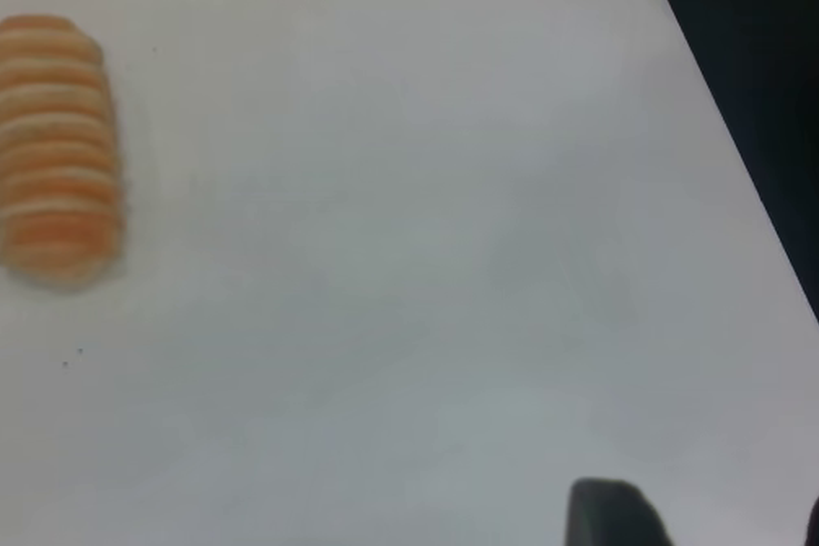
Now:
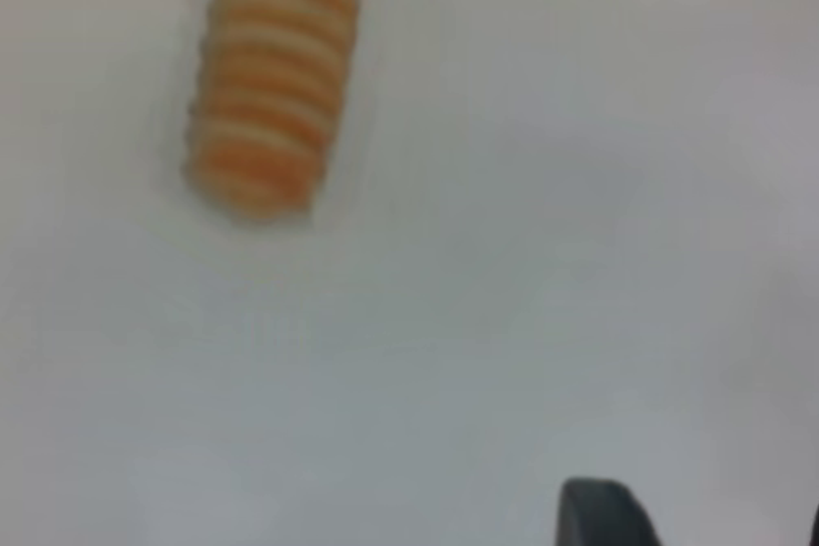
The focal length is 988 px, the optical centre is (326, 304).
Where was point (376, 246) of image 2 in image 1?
[193, 268]
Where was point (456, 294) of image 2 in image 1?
[275, 282]
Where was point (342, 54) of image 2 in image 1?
[104, 119]
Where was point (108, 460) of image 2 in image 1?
[7, 532]
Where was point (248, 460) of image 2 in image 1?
[136, 486]
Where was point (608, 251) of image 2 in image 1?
[393, 203]
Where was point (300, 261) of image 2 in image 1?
[129, 303]
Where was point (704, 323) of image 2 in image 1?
[494, 231]
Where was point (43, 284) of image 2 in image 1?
out of view
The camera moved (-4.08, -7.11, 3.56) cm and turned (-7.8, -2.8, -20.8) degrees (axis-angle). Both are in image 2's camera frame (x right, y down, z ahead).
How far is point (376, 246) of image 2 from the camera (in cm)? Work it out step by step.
In image 1: (193, 268)
Lens distortion: small
Corrected for the turn = (193, 268) rotated by (7.8, 2.8, 20.8) degrees = (285, 98)
Shift in y = 98 − 246 = -148 px
Pixels from centre = 98 − 304 = -206 px
Depth = (focal length × move down − pixels from centre × move ahead) / shift = (988 × (-7.11) − (-206) × 3.56) / (-148) = (-7024.68 − (-733.36)) / (-148) = -6291.32 / (-148) = 42.5 cm
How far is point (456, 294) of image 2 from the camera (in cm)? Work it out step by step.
In image 1: (275, 282)
Lens distortion: small
Corrected for the turn = (275, 282) rotated by (7.8, 2.8, 20.8) degrees = (358, 141)
Shift in y = 141 − 294 = -153 px
Pixels from centre = 141 − 304 = -163 px
Depth = (focal length × move down − pixels from centre × move ahead) / shift = (988 × (-7.11) − (-163) × 3.56) / (-153) = (-7024.68 − (-580.28)) / (-153) = -6444.4 / (-153) = 42.1 cm
